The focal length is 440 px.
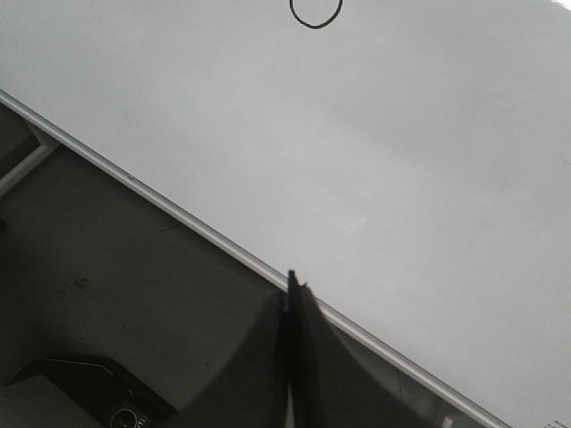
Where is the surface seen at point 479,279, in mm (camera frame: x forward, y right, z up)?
(389, 173, -67)

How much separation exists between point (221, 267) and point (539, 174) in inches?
36.97

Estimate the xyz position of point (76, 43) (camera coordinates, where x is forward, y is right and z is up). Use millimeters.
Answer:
(479, -223, 174)

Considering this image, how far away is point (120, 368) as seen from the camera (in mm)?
1041

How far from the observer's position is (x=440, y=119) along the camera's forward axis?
13.87 inches

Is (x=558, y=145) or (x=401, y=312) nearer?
(x=558, y=145)

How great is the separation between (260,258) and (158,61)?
9.15 inches

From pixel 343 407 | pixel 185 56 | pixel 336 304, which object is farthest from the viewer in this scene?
pixel 336 304

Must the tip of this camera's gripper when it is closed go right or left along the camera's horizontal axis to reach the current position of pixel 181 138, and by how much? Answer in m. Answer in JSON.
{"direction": "left", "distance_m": 0.112}

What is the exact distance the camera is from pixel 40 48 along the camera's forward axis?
1.659 ft

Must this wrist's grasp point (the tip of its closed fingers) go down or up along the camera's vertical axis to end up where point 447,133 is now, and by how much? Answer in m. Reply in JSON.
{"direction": "up", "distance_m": 0.088}

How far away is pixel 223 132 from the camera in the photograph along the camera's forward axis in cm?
44.6

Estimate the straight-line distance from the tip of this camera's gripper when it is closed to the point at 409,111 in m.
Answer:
0.28

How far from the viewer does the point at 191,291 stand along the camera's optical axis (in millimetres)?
1155

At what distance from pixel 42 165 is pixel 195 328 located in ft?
2.15

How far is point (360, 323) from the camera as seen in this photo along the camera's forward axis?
1.529 feet

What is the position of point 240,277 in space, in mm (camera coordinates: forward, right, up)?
(1175, -113, -198)

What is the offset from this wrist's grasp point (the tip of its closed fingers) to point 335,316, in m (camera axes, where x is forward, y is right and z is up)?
(0.357, 0.054, -0.089)

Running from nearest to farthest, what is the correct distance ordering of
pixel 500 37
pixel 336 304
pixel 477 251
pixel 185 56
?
1. pixel 500 37
2. pixel 477 251
3. pixel 185 56
4. pixel 336 304

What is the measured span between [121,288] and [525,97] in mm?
1059

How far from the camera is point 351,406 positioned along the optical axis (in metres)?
0.07

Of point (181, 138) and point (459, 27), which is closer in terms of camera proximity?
point (459, 27)

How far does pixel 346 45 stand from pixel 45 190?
3.748ft

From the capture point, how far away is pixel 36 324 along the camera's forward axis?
1094 millimetres

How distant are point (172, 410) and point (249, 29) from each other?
0.90 meters

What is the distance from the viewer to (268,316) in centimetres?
9.5

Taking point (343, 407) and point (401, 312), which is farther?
point (401, 312)
